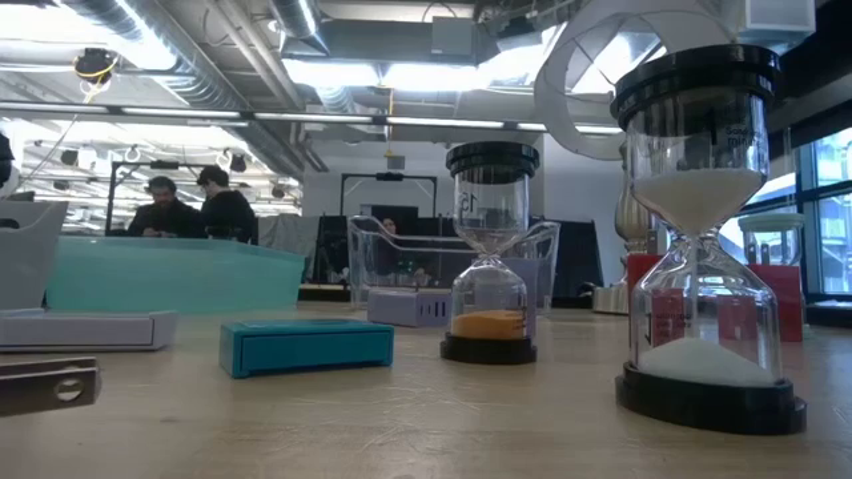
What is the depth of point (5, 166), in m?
0.41
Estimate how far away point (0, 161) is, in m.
0.40
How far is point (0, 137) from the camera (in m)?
0.40
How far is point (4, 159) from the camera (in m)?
0.41
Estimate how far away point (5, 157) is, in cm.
40.4
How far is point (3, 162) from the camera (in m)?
0.41
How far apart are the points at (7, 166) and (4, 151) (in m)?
0.02
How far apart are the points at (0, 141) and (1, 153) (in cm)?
1.4
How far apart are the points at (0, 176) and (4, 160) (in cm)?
1.6
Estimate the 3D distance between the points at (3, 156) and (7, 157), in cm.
0.4
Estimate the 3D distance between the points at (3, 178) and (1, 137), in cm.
3.8
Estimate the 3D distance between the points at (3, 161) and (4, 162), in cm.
0.2
